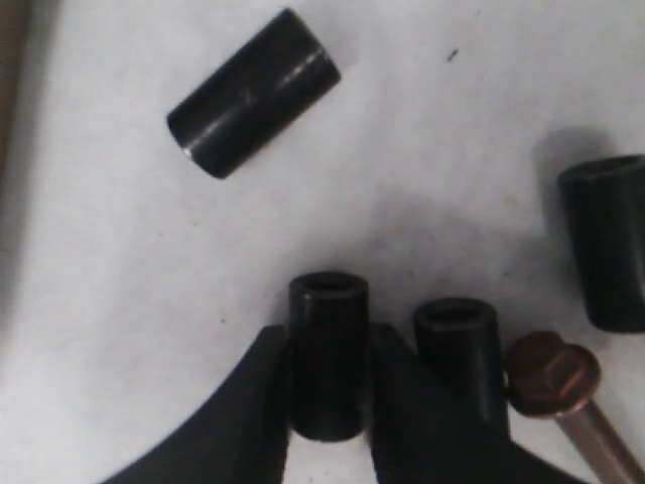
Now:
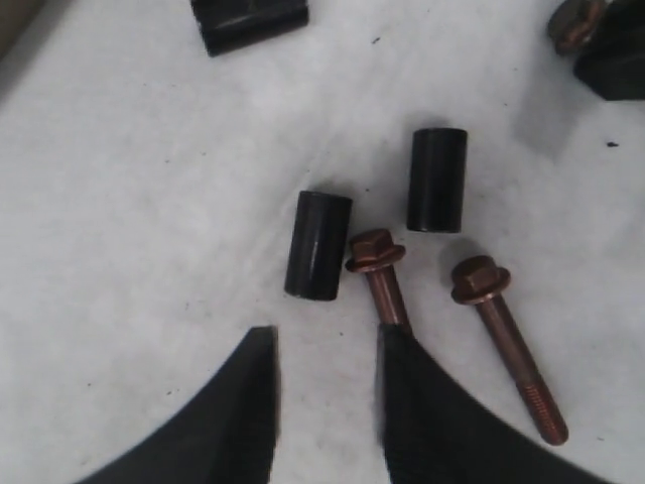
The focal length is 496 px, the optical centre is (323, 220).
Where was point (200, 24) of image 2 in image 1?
[187, 152]
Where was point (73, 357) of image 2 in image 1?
out of view
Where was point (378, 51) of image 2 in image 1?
[459, 69]
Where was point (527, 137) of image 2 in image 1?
out of view
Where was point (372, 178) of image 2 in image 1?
[506, 256]
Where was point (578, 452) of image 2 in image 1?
out of view
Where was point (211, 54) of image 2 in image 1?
[218, 178]
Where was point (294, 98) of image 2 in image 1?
[357, 181]
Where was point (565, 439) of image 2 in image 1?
out of view
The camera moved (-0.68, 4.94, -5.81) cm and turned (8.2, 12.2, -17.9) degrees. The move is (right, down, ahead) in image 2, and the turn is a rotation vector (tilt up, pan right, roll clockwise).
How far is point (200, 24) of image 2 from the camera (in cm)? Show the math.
Same point in image 1: (187, 152)
Lens distortion: small
Corrected for the turn = (187, 152) rotated by (-8.2, -12.2, 17.9) degrees = (89, 162)
Disparity in y = 162 - 24 = 138 px
Pixels from centre = 162 - 220 = -58 px
Depth = (focal length · move down - pixels from centre · move ahead) / disparity = (496 · 4.94 - (-58) · (-5.81)) / 138 = (2450.24 - 336.98) / 138 = 2113.26 / 138 = 15.3 cm
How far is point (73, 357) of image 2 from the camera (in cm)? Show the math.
Same point in image 1: out of view, so can't triangulate
Depth by eye ≈ 17.0 cm
